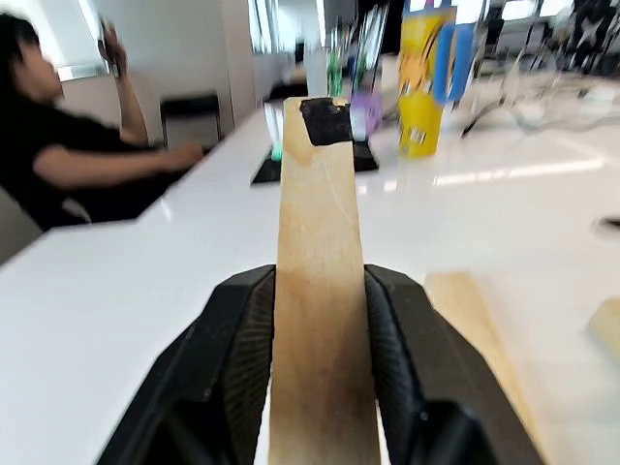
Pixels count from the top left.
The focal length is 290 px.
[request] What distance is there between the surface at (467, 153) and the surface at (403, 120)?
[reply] About 5.1 inches.
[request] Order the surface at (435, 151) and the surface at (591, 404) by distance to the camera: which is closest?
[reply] That's the surface at (591, 404).
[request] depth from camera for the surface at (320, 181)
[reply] Looks like 4.3 inches.
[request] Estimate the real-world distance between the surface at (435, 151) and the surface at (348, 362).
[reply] Approximately 22.5 inches.
